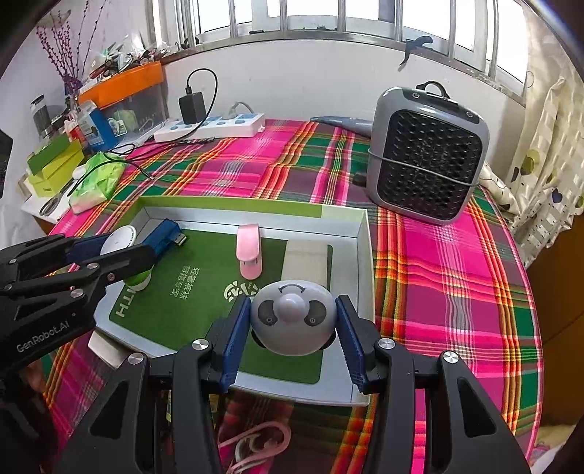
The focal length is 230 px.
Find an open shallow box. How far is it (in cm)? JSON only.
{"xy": [365, 233], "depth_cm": 16.9}
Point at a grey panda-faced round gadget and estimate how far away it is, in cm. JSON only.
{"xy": [293, 317], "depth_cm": 10.3}
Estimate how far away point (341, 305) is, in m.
0.11
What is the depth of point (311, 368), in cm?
13.1
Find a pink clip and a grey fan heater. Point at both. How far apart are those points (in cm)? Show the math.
Pink clip: pixel (249, 252), depth ≈ 16.4 cm
Grey fan heater: pixel (427, 153), depth ≈ 16.0 cm
Gap across the image ≈ 17.4 cm
Depth gap = 16.4 - 16.0 = 0.4 cm
Distance = √(gap across the image² + depth gap²) = √(17.4² + 0.4²) = 17.4 cm
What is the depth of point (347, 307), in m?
0.10
